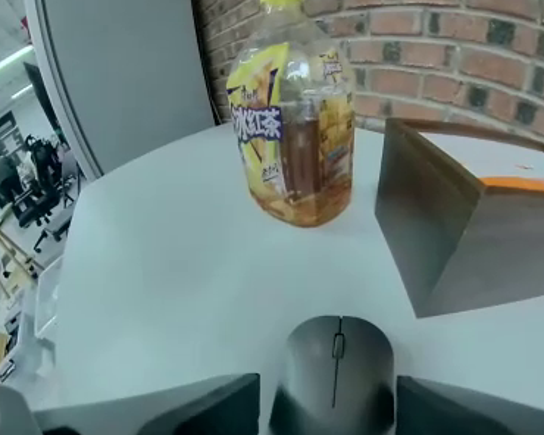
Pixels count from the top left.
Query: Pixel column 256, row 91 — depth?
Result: 157 mm or so.
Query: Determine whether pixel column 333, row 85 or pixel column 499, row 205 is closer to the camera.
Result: Looks like pixel column 499, row 205.
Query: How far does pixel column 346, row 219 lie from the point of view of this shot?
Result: About 216 mm from the camera.
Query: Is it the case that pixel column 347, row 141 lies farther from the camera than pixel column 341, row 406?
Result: yes
